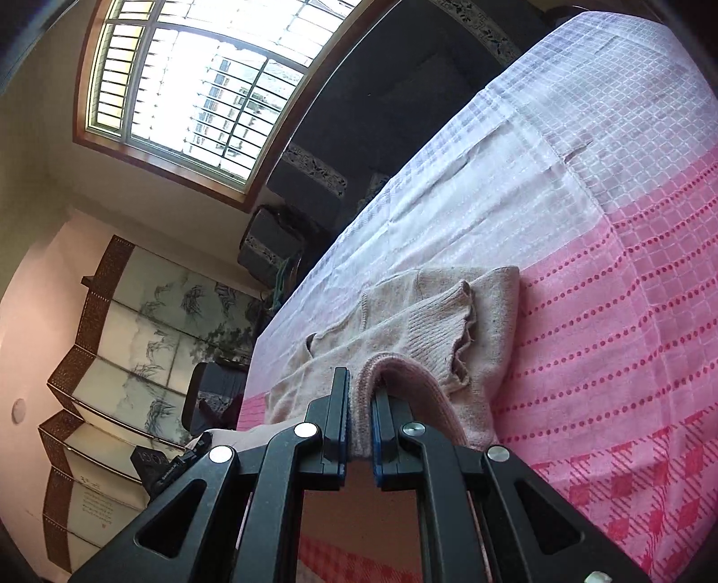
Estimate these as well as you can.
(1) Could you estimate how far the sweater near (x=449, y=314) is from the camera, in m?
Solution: 0.186m
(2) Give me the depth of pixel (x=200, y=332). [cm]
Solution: 193.7cm
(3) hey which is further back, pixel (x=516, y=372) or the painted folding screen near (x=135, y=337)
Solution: The painted folding screen near (x=135, y=337)
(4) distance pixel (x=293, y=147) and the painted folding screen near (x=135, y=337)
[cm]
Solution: 180.8cm
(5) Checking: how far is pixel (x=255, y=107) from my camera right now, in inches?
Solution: 50.3in
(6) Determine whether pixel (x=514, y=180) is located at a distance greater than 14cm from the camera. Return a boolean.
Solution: True
